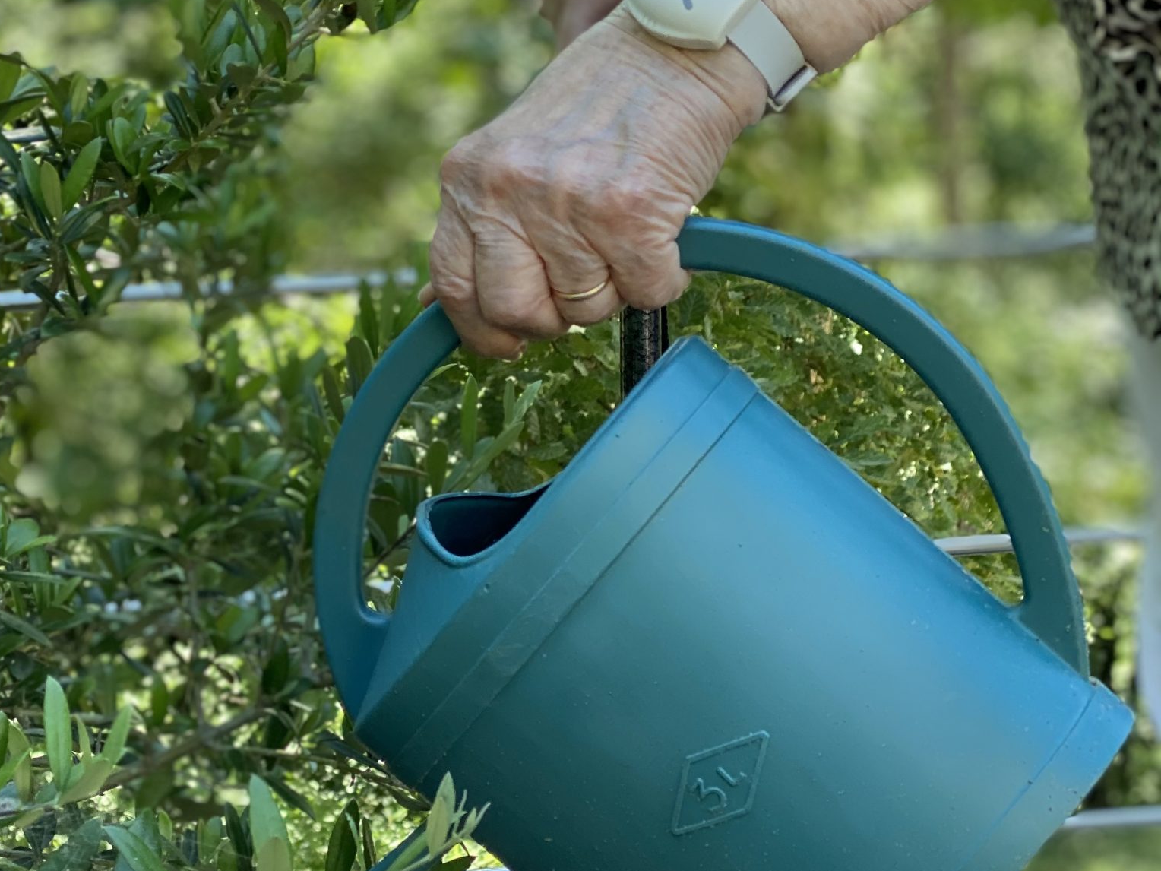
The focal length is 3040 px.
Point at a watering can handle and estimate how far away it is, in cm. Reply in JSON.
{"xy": [742, 260], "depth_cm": 87.9}
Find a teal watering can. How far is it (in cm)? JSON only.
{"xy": [707, 701], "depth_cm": 85.1}
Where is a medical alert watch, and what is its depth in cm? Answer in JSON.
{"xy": [713, 1], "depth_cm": 87.5}
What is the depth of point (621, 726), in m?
0.85
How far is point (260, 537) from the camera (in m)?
1.08
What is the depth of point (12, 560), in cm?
94.0
